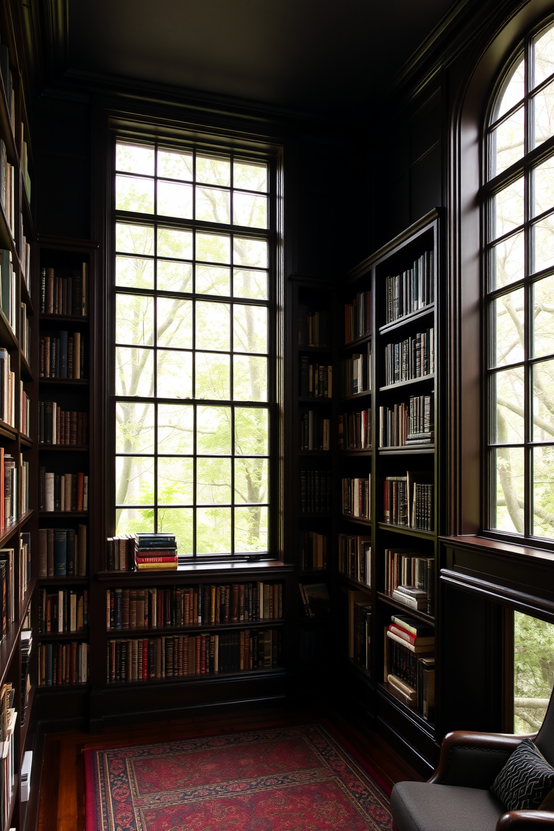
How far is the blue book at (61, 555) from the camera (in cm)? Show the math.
Edges: (60, 528), (60, 575)
Actual span ≈ 28.6 cm
Apparent span = 575 − 528 = 47 px
Focal length ≈ 630 px
Distance from the camera = focal length × actual span ÷ apparent span = 630 × 28.6 ÷ 47 = 383.4 cm
